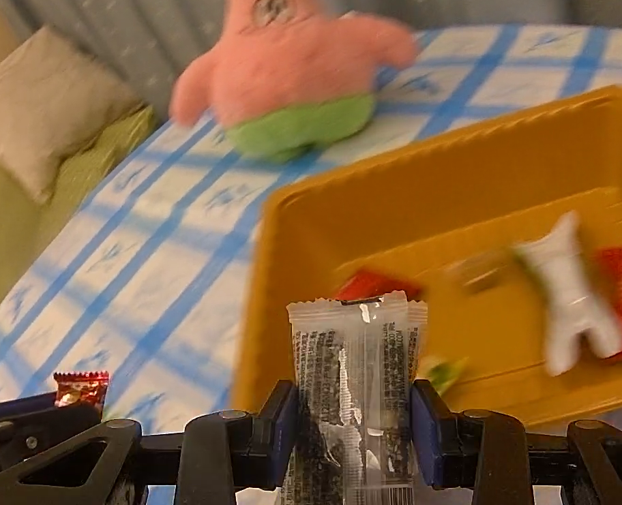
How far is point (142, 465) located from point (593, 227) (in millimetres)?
311

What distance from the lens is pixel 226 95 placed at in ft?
1.536

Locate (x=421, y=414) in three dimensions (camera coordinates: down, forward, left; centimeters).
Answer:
(3.9, 11.5, -2.6)

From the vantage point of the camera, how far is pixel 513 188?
13.03 inches

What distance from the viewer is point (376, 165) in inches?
13.43

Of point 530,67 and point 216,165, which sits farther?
point 216,165

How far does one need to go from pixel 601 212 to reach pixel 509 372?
13.4cm

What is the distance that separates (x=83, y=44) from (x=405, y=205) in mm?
1350

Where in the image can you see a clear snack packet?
(354, 411)

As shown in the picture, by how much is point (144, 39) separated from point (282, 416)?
4.230 ft

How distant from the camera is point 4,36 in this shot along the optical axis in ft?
4.525

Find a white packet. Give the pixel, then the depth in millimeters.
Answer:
(571,289), 253 millimeters

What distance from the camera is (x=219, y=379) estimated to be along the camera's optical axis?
1.179 feet

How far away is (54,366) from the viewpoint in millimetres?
459

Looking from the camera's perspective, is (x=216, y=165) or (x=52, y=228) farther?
(x=52, y=228)

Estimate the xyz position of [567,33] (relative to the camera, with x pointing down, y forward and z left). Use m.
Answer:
(-0.266, 0.513, -0.300)

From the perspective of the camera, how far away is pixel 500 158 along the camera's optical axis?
12.69 inches

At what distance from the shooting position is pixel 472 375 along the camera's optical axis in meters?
0.274

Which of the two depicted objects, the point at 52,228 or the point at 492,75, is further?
the point at 52,228
